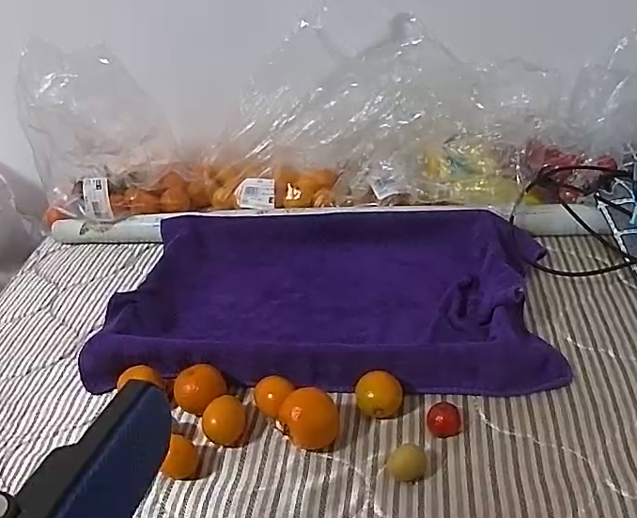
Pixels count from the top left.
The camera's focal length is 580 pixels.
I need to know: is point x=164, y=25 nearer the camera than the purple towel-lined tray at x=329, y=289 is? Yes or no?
No.
